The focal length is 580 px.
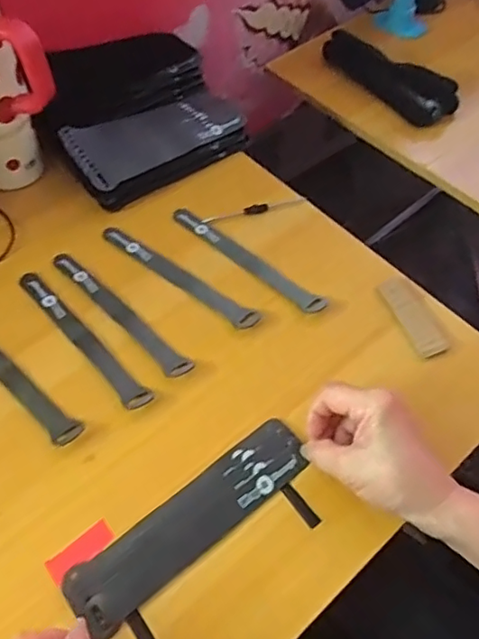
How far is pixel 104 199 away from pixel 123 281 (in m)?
0.099

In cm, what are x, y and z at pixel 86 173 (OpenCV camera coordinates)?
(-16.3, -15.5, 59.9)

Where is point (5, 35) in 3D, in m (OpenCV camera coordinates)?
(-0.209, -0.253, 0.493)

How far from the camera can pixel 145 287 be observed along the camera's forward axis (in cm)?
56.6

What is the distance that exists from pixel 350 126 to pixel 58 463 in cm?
56.3

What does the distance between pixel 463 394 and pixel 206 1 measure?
1.902 ft

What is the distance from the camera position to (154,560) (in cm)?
43.7

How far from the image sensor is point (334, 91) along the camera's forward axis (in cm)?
77.7

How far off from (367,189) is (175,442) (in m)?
1.178

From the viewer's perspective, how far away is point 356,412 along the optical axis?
1.392ft

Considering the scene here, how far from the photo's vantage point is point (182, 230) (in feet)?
2.002

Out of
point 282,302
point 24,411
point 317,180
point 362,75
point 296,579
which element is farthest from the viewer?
point 317,180

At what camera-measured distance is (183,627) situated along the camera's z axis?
1.369ft

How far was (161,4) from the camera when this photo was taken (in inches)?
26.53

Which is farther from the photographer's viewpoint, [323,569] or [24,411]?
[24,411]

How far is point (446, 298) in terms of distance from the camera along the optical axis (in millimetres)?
1495

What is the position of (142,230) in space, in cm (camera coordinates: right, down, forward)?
(-10.3, -9.6, 60.9)

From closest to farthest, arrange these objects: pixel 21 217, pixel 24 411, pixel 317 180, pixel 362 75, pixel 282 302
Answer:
pixel 24 411
pixel 282 302
pixel 21 217
pixel 362 75
pixel 317 180

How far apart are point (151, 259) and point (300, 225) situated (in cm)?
16.2

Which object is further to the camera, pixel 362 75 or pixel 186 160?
pixel 362 75

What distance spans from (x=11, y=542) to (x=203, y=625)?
6.08 inches

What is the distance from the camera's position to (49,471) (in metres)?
0.473

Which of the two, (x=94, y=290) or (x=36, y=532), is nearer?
(x=36, y=532)
